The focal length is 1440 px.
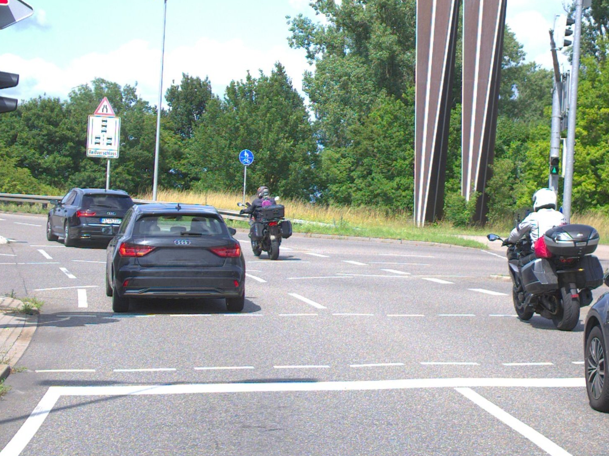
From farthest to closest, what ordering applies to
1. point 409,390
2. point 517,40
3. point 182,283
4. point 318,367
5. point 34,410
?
point 517,40 → point 182,283 → point 318,367 → point 409,390 → point 34,410

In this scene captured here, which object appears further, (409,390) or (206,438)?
(409,390)

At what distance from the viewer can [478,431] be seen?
9.61 m

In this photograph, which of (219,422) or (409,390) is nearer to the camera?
(219,422)

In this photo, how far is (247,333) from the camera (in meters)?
16.2

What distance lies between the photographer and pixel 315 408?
10.7m

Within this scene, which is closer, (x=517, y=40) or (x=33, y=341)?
(x=33, y=341)

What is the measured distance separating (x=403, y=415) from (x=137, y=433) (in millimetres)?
2000

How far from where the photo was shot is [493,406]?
35.2ft

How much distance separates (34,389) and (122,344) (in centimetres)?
341

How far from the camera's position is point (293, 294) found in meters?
22.4

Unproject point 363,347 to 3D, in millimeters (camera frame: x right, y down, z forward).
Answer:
(610, 1225, 14839)

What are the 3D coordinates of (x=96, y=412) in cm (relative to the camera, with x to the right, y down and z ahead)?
(-152, 133, 1051)

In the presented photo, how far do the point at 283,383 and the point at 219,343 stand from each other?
10.3 feet

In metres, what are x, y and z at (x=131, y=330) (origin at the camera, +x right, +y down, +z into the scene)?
(-1.98, 1.17, 16.58)

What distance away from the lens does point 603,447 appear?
29.3 ft

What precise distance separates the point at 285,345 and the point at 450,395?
400 centimetres

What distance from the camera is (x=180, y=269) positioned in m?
17.9

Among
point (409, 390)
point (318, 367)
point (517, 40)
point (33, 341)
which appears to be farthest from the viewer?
point (517, 40)

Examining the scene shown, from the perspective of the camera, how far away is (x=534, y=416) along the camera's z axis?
1028 cm

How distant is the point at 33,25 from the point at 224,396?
6071 mm

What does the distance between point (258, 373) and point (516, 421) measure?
131 inches

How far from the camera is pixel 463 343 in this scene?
15.6 metres
